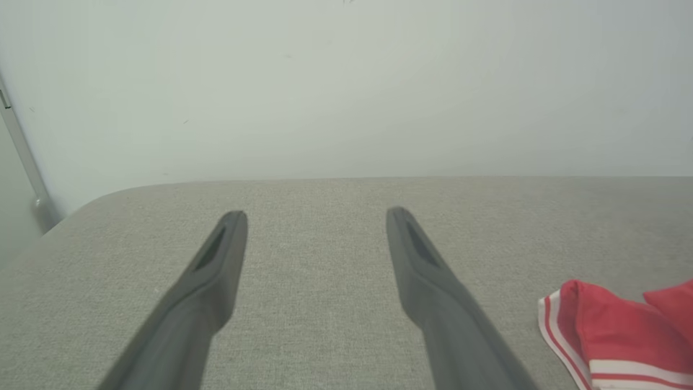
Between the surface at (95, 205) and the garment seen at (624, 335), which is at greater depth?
I think the surface at (95, 205).

